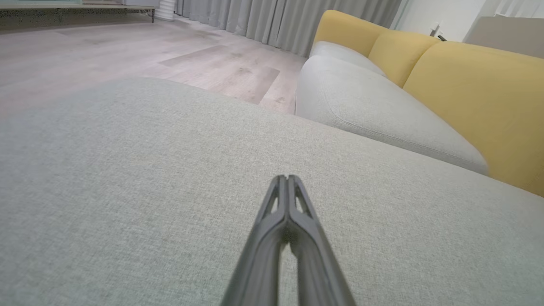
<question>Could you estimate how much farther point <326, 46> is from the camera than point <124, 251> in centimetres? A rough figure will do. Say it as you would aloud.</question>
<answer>Two hundred two centimetres</answer>
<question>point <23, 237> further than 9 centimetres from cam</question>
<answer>Yes</answer>
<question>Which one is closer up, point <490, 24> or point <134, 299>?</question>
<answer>Point <134, 299></answer>
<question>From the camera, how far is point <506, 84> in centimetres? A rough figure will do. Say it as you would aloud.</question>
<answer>Seventy-five centimetres</answer>
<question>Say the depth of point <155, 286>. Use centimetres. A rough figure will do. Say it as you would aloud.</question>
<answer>Fifteen centimetres</answer>
